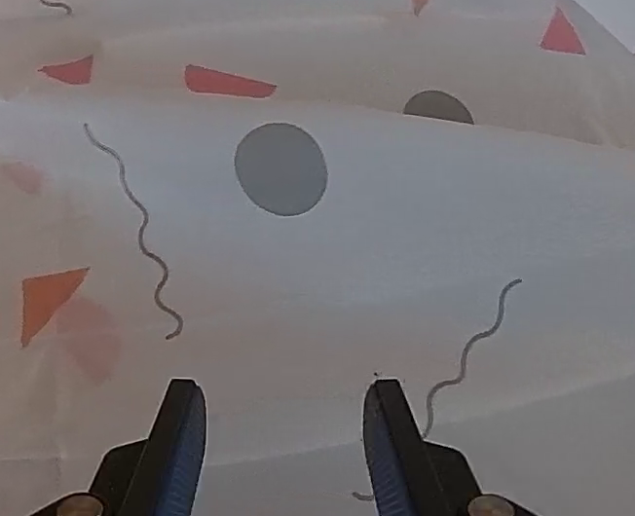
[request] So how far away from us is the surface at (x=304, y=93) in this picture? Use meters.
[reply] 0.238
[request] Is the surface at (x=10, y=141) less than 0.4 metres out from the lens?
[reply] Yep.
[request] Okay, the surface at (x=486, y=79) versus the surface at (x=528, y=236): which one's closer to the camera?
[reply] surface at (x=528, y=236)
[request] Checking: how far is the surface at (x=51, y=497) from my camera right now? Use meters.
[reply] 0.160
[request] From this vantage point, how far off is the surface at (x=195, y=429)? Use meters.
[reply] 0.108
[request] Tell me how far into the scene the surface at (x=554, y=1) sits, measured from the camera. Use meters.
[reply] 0.252
